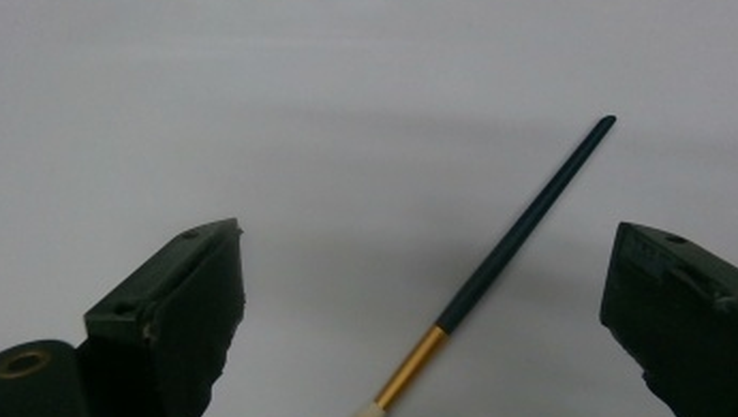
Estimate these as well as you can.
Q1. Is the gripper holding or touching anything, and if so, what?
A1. No, nothing

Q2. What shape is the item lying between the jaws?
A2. Long, thin and straight, tapering at one end

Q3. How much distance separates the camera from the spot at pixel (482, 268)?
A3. around 7 in

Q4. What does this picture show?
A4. A thin, dark-handled object with a gold-coloured section, which looks like a paintbrush, lies diagonally on a plain pale surface between two dark gripper jaws.

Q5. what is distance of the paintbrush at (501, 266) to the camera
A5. around 7 in

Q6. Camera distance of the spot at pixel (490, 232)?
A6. around 7 in

